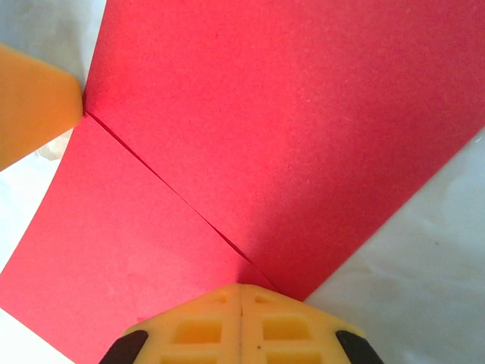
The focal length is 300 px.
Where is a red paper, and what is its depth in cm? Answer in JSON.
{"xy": [295, 117], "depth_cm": 6.7}
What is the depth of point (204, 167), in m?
0.081
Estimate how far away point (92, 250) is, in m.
0.113
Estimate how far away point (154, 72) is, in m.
0.080
